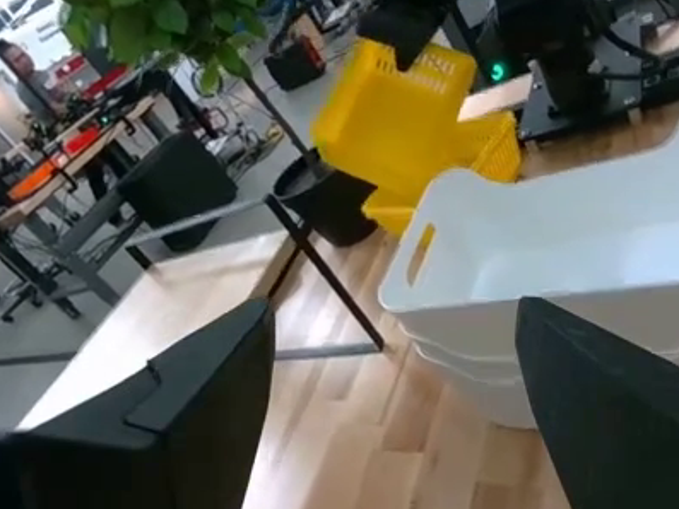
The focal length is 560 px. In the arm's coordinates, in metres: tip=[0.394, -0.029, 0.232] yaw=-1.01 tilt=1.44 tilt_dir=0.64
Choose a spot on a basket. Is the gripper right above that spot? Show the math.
Basket: pixel (385, 105)
Where the gripper would land: below the image
Gap right in the image ≈ -0.027 m
Gap up in the image ≈ 0.425 m
Image right, in the arm's axes = (cos(yaw), sin(yaw)) = (cos(-1.01), sin(-1.01)) = (0.532, -0.847)
Image up, in the arm's axes = (-sin(yaw), cos(yaw)) = (0.847, 0.532)
Move = gap right × image right + gap up × image up = -0.027 × (0.532, -0.847) + 0.425 × (0.847, 0.532) = (0.346, 0.249) m
Target = tip + move = (0.394, -0.029) + (0.346, 0.249) = (0.740, 0.220) m
Distance to move = √(0.346² + 0.249²) = 0.426 m
Lined up (within 0.02 m)? 0.426 ≥ 0.02, so no
